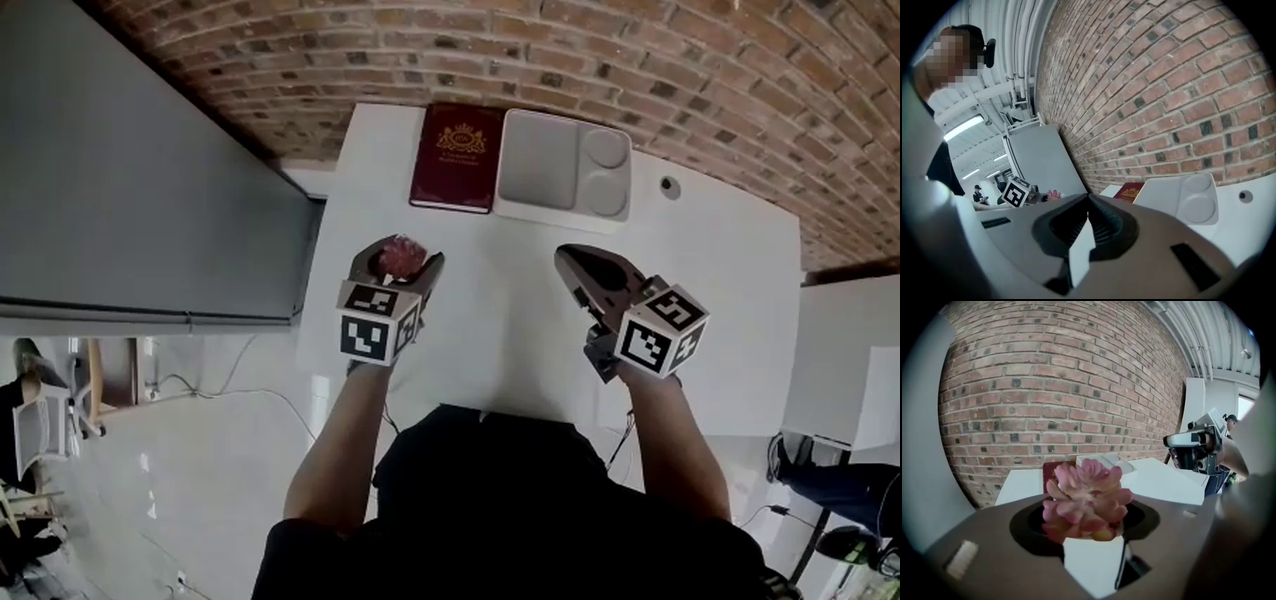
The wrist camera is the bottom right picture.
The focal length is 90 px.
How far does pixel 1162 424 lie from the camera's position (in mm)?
734

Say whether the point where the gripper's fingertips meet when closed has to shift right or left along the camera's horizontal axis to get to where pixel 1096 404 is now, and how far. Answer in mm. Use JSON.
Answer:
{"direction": "right", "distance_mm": 37}

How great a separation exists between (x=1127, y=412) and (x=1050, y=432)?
46.7cm

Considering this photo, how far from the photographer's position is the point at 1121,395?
1.468 feet

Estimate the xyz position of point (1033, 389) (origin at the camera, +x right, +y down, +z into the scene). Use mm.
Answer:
(-221, -246, 285)

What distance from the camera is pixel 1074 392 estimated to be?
355mm

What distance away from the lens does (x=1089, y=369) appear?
1.087 ft

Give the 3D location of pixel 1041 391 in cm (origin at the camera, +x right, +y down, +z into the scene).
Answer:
(-19.0, -24.0, 30.3)

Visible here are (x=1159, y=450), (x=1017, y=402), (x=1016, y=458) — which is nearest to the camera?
(x=1017, y=402)

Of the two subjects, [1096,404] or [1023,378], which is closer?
[1023,378]

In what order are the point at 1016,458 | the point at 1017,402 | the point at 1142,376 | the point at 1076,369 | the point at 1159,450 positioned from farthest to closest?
the point at 1159,450 → the point at 1142,376 → the point at 1016,458 → the point at 1076,369 → the point at 1017,402

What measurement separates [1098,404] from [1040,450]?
37.0 centimetres

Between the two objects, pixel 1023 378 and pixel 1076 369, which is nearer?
pixel 1023 378

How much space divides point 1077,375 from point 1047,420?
0.24m

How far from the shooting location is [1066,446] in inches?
17.41

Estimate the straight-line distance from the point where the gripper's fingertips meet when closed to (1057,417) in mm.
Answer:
358

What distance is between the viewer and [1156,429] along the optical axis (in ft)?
2.34

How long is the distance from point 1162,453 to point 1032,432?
1.43 metres

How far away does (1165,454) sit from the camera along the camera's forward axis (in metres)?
1.04

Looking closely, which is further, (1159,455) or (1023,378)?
(1159,455)

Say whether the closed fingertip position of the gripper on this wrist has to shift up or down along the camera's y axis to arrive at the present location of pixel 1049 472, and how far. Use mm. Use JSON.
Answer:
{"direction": "down", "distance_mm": 44}

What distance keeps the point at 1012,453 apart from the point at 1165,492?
80.7 centimetres

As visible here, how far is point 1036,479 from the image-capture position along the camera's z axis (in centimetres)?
35.4

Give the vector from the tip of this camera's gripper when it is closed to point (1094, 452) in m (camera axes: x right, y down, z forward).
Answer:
(0.031, -0.040, 0.411)

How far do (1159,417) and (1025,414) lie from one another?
1015 mm

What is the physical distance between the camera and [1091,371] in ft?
1.11

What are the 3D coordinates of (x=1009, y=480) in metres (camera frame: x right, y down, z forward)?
(-0.353, 0.137, 0.306)
